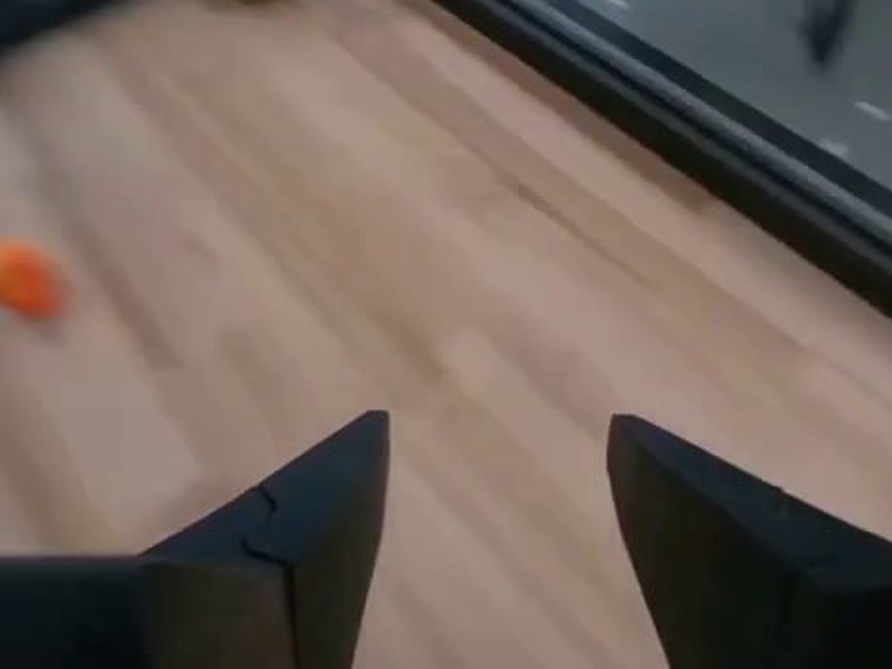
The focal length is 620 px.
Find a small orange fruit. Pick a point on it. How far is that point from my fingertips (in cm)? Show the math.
Where the fingertips would meet: at (513, 435), depth ≈ 10.9 cm
Small orange fruit: at (10, 267), depth ≈ 26.5 cm
Ahead = object depth - fingertip depth = 26.5 - 10.9 = 15.6 cm
Right of the fingertips ≈ -20.2 cm
Down from the fingertips ≈ -4.6 cm
Distance = √(ahead² + right² + down²) = √(15.6² + (-20.2)² + (-4.6)²) = 25.9 cm
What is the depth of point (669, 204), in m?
0.296
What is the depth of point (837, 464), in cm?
23.1
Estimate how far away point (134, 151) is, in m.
0.330
